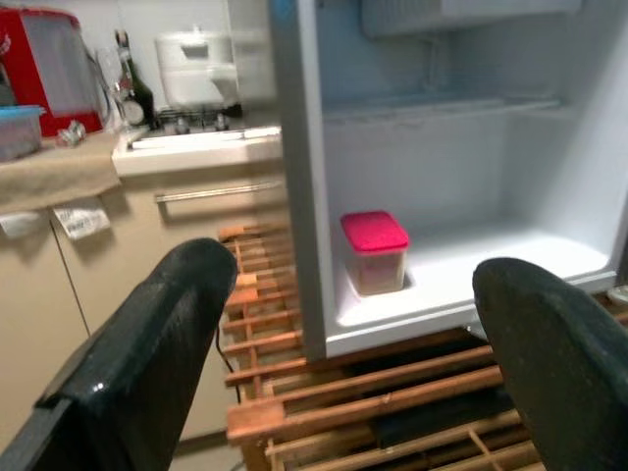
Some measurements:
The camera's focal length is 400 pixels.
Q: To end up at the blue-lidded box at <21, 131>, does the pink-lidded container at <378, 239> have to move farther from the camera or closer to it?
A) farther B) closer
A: A
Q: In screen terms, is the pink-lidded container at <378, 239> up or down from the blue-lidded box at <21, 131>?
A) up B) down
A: B
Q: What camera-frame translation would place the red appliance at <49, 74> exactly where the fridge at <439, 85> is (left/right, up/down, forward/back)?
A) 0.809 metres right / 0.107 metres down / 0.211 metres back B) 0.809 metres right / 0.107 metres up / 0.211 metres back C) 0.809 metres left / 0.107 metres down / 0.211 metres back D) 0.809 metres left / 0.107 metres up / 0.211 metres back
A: A
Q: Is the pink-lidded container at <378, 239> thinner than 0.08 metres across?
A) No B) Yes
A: B
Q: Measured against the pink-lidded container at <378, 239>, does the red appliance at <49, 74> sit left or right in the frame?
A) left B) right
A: A
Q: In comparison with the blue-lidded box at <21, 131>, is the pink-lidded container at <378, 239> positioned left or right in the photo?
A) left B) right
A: B
